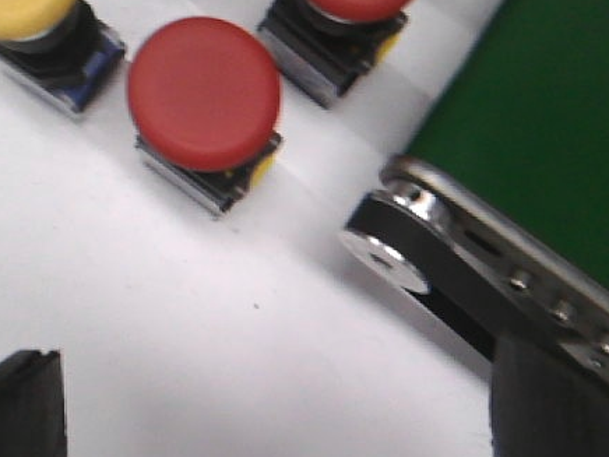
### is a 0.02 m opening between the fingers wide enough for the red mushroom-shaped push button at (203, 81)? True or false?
false

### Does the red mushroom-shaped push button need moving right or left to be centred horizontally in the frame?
right

